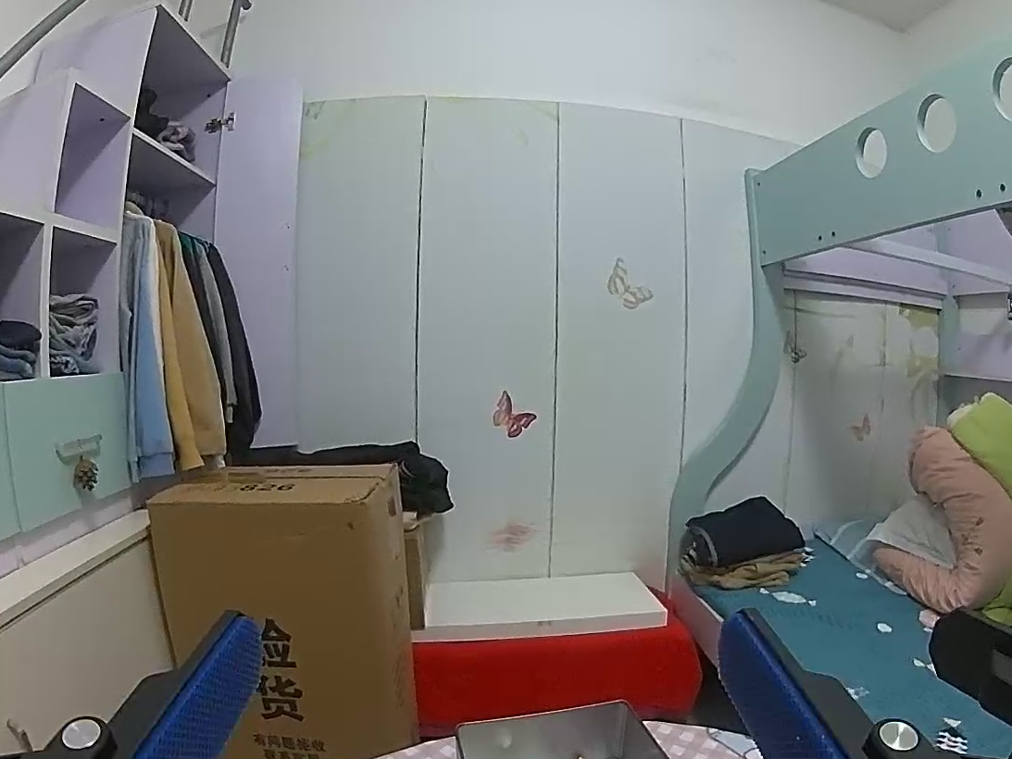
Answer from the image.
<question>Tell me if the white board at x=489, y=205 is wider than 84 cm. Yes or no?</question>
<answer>No.</answer>
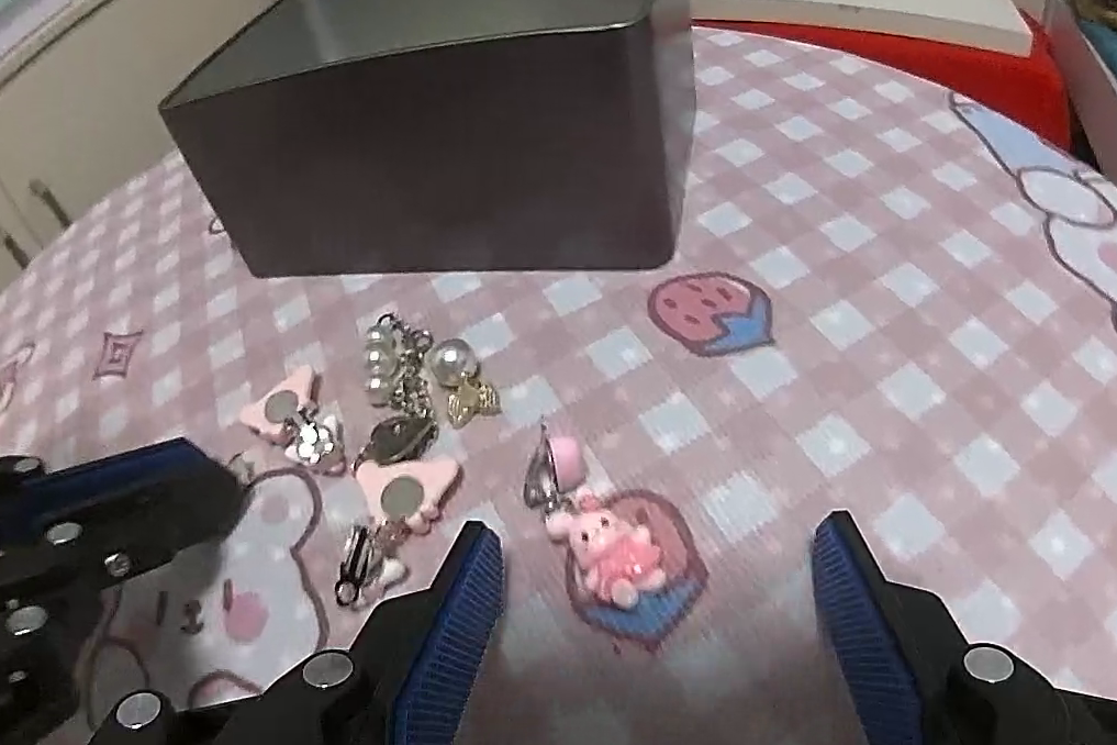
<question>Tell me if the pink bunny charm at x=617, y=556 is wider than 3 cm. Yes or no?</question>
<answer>No.</answer>
